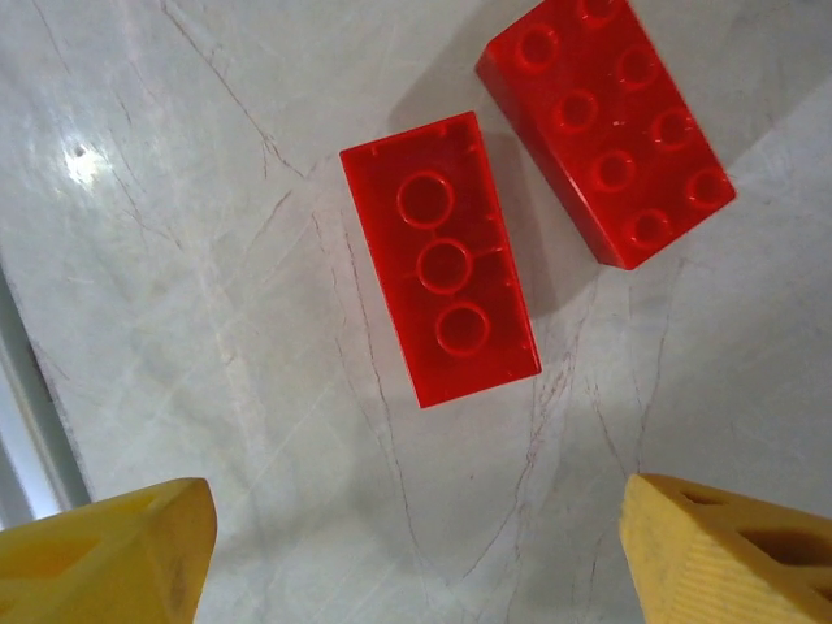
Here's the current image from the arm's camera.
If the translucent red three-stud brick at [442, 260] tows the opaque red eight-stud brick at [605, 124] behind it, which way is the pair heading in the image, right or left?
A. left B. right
A
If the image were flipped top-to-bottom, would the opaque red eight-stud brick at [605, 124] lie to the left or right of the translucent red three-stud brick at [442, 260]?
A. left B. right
B
